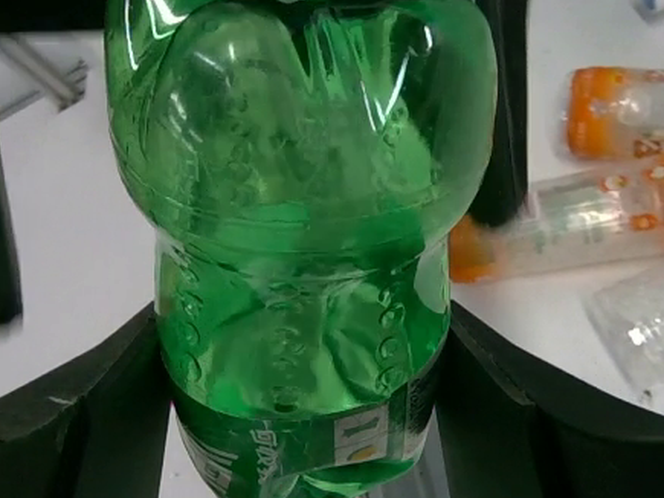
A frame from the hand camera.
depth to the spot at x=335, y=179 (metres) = 0.082
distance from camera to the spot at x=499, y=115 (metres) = 0.125
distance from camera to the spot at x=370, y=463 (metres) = 0.116
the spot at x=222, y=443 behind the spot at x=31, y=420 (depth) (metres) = 0.032
